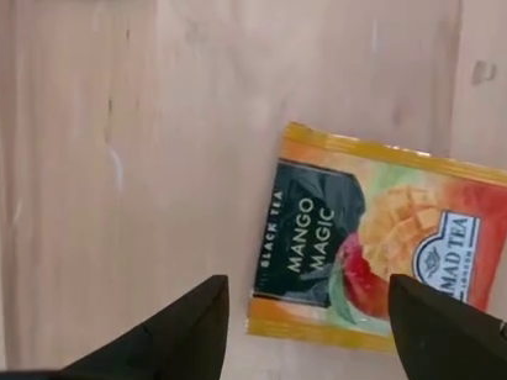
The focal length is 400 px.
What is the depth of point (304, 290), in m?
0.127
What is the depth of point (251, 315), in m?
0.128
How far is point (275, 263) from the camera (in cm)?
12.5
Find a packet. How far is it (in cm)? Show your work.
Pixel: (385, 210)
Endpoints: (265, 226), (492, 278)
Apparent size = sqrt((492 - 265)^2 + (278 - 226)^2) = 233 px
Real size: about 7.7 cm
Distance = focal length * real size / apparent size = 400 * 7.7 / 233 = 13.2 cm
